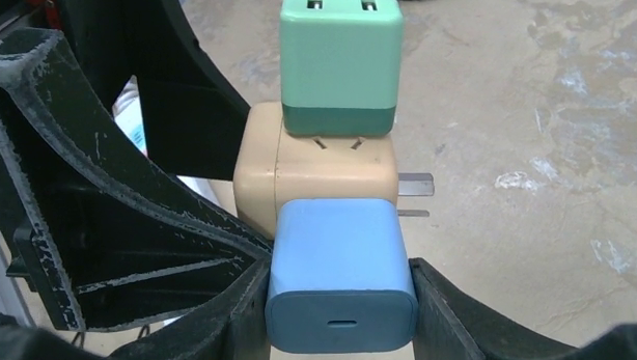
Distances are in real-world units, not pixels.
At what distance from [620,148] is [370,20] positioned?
231 mm

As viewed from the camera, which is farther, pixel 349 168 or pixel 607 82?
pixel 607 82

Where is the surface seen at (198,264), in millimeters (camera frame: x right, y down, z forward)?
(-40, 28, 155)

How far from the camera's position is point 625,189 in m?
0.269

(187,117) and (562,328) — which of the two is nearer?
(187,117)

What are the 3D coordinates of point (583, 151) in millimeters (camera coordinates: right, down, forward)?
(179, -19, 291)

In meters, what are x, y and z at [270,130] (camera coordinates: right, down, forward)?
(-0.018, -0.019, 0.170)

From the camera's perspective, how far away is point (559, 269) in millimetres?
270

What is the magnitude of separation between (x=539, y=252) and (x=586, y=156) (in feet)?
0.243

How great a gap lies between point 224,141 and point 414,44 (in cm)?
26.0

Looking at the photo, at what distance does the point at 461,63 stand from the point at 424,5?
0.085m

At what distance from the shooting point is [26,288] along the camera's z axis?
53.2 cm

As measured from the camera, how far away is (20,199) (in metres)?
0.124

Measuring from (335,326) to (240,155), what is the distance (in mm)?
71

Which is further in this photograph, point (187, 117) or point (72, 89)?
point (187, 117)

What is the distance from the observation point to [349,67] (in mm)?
149

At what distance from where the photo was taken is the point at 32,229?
12.5 centimetres

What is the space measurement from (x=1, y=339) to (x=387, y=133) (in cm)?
14.0

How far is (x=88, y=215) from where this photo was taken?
5.40 inches

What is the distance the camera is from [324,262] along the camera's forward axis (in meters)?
0.126

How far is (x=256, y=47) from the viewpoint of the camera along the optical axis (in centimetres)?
51.8

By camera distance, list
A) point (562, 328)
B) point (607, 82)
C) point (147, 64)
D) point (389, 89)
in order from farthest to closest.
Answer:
point (607, 82), point (562, 328), point (147, 64), point (389, 89)

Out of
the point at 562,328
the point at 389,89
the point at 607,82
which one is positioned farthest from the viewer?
the point at 607,82
